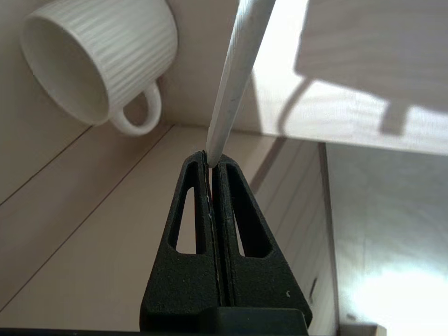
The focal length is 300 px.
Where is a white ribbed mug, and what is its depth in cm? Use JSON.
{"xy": [98, 43], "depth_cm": 20.4}
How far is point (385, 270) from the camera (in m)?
1.46
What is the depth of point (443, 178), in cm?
98.9
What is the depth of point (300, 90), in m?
0.24
